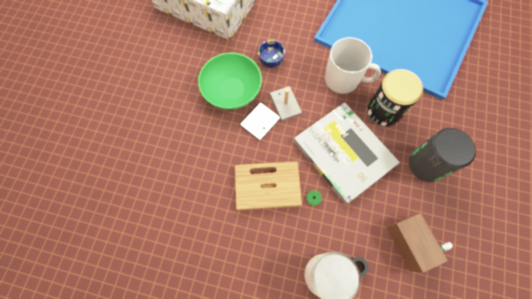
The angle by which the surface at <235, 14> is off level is 90°.
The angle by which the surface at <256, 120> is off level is 0°.
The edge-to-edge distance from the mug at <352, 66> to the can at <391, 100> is 0.021 meters.
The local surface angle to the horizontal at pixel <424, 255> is 0°.
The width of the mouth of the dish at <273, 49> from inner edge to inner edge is 0.055 meters.
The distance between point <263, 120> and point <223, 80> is 0.135 meters.
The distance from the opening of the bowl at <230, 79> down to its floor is 0.038 meters.
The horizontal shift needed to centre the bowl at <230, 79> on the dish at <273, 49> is 0.118 meters.
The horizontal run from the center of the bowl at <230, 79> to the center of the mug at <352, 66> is 0.245 meters.
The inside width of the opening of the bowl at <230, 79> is 0.127 meters.
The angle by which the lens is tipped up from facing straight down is 19°.
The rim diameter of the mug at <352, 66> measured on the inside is 0.079 meters.
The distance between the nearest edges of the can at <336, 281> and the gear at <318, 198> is 0.090 meters.
